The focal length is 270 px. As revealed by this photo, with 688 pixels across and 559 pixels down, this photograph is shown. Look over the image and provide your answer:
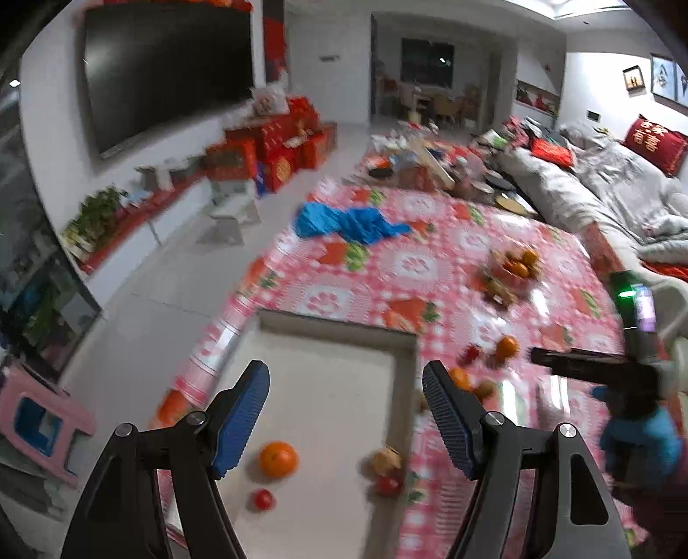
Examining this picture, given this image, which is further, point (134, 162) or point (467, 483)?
point (134, 162)

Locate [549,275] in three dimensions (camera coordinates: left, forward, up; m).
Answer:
(-0.432, 0.446, 0.016)

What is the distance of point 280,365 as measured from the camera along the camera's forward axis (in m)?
0.310

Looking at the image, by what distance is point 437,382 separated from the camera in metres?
0.094

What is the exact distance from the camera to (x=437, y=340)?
340 mm

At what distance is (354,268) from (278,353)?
0.642 ft

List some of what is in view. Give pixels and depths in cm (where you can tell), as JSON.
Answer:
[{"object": "sofa", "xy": [604, 192]}, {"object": "blue cloth", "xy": [347, 223], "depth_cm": 53.0}, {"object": "walnut", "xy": [386, 461], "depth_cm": 20.6}, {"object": "white tray", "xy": [326, 345], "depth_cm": 33.2}, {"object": "small stool", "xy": [232, 214], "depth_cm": 135.7}, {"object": "small red fruit", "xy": [262, 498], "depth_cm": 17.7}]

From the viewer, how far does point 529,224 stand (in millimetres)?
597

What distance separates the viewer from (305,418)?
0.261 metres

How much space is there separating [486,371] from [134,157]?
2.034 m

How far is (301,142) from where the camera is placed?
87.02 inches

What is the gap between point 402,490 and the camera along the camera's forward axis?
0.188 meters

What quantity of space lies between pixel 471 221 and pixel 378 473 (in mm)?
563

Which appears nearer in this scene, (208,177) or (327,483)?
(327,483)

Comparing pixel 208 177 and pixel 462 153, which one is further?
pixel 208 177

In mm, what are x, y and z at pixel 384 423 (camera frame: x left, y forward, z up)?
(-44, 257, -153)

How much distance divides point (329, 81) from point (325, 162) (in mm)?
2424

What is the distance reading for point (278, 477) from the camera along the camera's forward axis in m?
0.209
